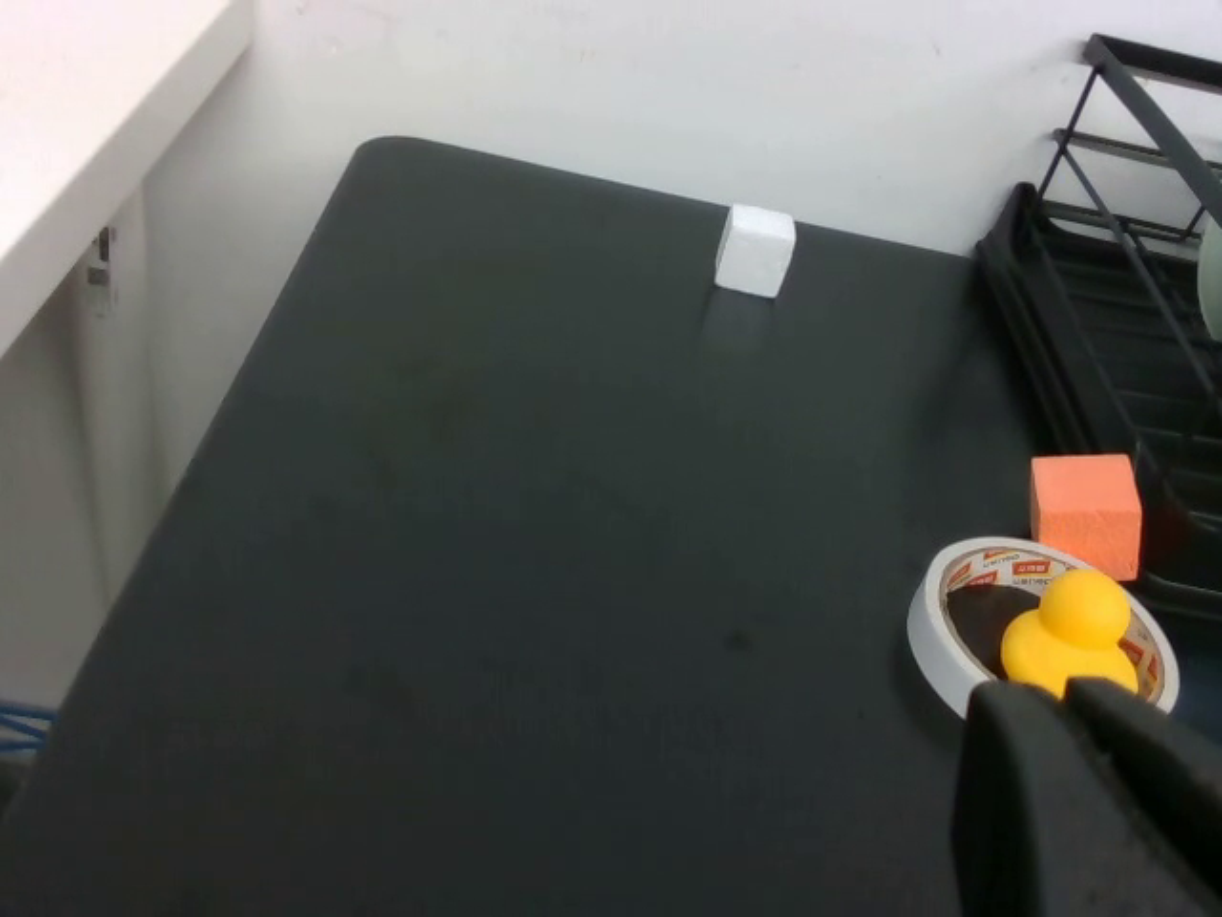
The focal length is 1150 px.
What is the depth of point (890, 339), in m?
0.60
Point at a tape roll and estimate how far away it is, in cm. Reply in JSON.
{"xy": [978, 562], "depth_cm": 46.0}
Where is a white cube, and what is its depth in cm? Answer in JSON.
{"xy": [757, 239], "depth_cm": 58.9}
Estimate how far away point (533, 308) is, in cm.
55.7
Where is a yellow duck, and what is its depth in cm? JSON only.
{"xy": [1058, 640], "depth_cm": 42.1}
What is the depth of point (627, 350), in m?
0.55
